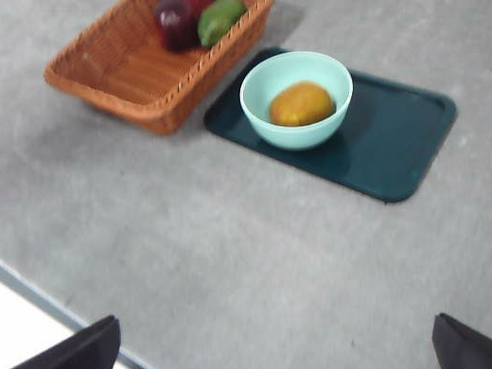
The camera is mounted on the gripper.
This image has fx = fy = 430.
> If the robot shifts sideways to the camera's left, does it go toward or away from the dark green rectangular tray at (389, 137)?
away from
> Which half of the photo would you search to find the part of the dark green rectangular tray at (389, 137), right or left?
right
